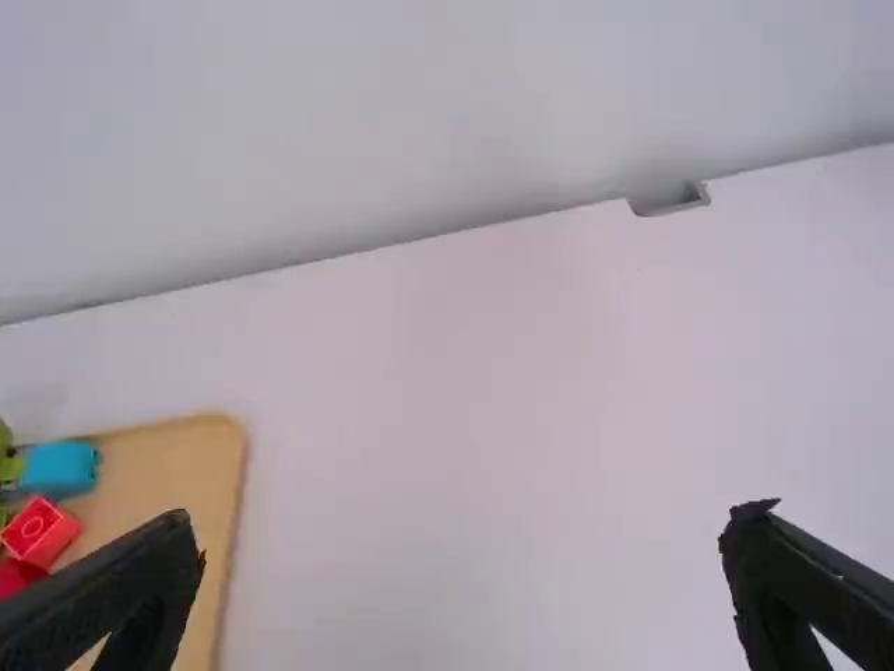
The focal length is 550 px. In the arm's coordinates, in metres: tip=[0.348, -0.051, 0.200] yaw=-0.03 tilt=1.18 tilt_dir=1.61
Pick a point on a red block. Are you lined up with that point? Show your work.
Red block: pixel (42, 530)
Going straight down, the gripper lands: below the picture
Error right in the picture ≈ -0.309 m
Error up in the picture ≈ 0.102 m
Picture right, in the arm's axes = (cos(yaw), sin(yaw)) = (cos(-0.03), sin(-0.03)) = (1.000, -0.030)
Picture up, in the arm's axes = (-sin(yaw), cos(yaw)) = (0.030, 1.000)
Move = error right × picture right + error up × picture up = -0.309 × (1.000, -0.030) + 0.102 × (0.030, 1.000) = (-0.306, 0.111) m
Goal = tip + move = (0.348, -0.051) + (-0.306, 0.111) = (0.042, 0.060) m
Distance to move = √((-0.306)² + 0.111²) = 0.326 m
Lined up (within 0.02 m)? 0.326 ≥ 0.02, so no
